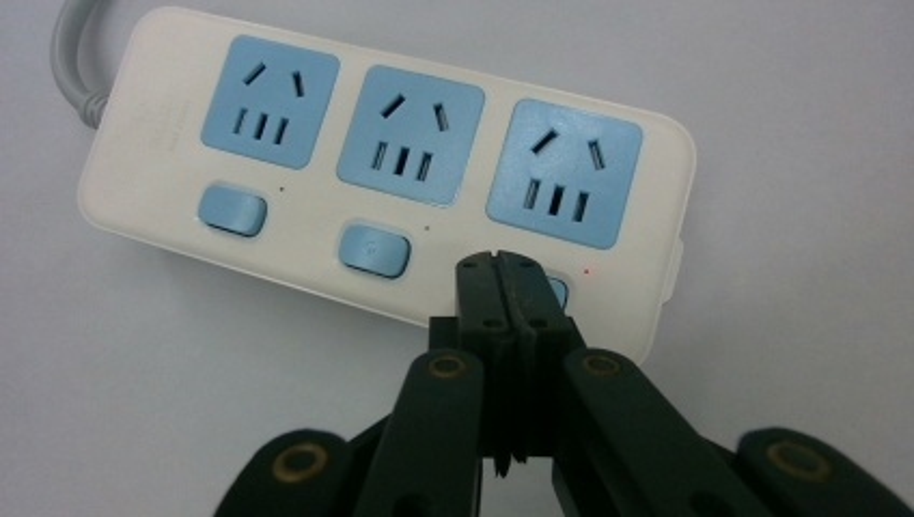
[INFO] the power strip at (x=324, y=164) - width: 70 mm.
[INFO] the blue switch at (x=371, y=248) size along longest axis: 19 mm.
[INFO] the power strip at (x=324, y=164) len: 167 mm.
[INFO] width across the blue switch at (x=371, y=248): 11 mm.
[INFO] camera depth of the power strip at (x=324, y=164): 129 mm.
